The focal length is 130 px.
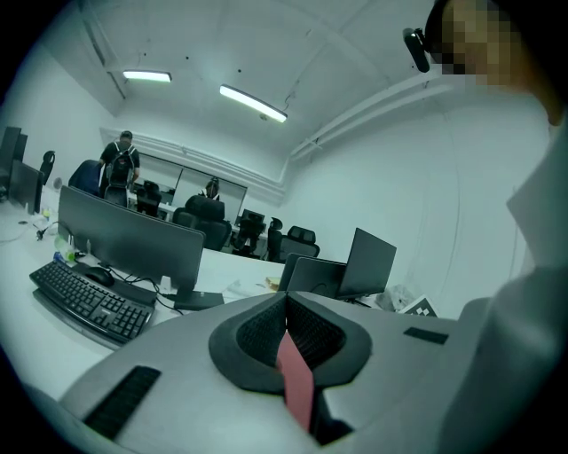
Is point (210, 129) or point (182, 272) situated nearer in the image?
point (182, 272)

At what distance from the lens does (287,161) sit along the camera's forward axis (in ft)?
10.319

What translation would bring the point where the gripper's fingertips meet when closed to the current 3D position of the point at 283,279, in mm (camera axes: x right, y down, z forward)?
(-15, 210, 523)

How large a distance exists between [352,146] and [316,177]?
0.920 m

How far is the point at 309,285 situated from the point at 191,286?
1.751 ft

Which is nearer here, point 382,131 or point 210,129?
point 382,131

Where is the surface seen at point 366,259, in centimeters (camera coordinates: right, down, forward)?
(43.9, 17.9, 65.1)

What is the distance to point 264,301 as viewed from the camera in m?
0.090

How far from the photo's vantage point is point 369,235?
64.3cm

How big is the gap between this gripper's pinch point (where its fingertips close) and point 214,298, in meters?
0.490

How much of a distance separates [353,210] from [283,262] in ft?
3.703

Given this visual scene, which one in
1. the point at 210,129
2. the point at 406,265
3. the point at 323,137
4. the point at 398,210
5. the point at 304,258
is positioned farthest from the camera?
the point at 210,129

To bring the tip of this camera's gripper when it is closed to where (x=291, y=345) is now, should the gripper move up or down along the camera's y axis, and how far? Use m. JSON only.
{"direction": "down", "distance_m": 0.340}

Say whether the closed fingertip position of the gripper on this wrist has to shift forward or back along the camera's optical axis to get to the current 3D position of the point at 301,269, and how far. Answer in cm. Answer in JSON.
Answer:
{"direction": "forward", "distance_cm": 49.6}

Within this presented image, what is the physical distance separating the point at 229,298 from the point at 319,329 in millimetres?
577

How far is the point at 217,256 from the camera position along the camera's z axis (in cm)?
93.2

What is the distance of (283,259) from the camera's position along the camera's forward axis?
1647mm

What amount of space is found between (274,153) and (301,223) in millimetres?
1913

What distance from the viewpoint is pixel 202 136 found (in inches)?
96.04

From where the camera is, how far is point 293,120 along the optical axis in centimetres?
237.7

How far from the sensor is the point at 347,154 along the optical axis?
194.8 cm

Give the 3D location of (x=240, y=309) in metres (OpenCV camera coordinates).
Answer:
(-0.029, 0.054, 0.077)

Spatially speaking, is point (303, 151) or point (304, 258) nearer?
point (304, 258)

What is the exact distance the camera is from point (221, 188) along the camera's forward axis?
3.245m

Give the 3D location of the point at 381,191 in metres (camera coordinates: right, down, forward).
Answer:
(1.105, -0.398, 1.325)

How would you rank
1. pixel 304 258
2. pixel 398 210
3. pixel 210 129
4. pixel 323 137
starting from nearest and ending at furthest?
pixel 304 258 < pixel 398 210 < pixel 323 137 < pixel 210 129

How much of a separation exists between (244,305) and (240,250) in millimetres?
2775
